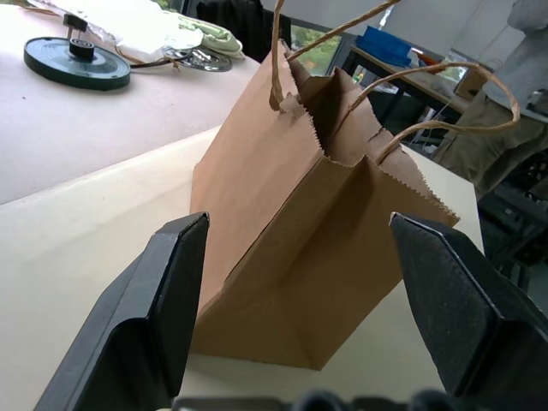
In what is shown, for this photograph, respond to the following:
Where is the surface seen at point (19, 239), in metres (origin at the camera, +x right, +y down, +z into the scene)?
(-0.152, 0.017, 0.202)

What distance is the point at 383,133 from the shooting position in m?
0.188

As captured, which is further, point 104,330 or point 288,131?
point 288,131

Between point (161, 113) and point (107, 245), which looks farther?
point (161, 113)

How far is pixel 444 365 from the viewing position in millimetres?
74

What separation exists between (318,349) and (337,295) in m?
0.048

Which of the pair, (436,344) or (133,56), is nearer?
(436,344)

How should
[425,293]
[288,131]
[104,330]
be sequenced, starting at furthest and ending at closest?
1. [288,131]
2. [425,293]
3. [104,330]

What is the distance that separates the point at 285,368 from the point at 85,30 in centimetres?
49.0

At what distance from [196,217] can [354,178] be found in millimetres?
74

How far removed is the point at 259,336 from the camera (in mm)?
194

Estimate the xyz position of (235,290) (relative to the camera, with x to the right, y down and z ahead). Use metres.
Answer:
(-0.018, 0.039, 0.165)

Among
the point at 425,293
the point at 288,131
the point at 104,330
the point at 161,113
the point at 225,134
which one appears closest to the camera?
the point at 104,330

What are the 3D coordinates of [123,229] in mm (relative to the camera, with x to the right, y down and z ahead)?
(-104, 13, 239)

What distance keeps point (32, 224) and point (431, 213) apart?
23.1 centimetres

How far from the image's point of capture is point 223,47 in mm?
653

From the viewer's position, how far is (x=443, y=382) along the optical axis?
7.4 centimetres

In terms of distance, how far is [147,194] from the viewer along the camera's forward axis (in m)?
0.275

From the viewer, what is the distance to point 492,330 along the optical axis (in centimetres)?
6.1

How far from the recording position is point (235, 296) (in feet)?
0.550

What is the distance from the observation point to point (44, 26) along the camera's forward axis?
475 mm

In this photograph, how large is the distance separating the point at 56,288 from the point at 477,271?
0.680ft

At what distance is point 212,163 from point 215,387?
0.549 feet
